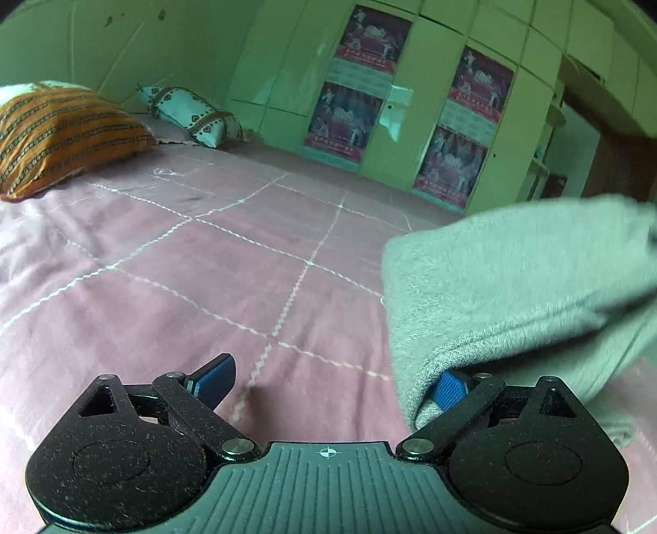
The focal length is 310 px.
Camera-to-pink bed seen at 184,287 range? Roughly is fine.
8 inches

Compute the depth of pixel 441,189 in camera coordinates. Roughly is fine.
73 inches

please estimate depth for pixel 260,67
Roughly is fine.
62 inches

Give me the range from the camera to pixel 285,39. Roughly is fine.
58 inches

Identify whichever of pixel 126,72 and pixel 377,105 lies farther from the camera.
Pixel 377,105

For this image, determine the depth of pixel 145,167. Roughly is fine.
18 inches

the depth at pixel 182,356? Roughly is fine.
6 inches

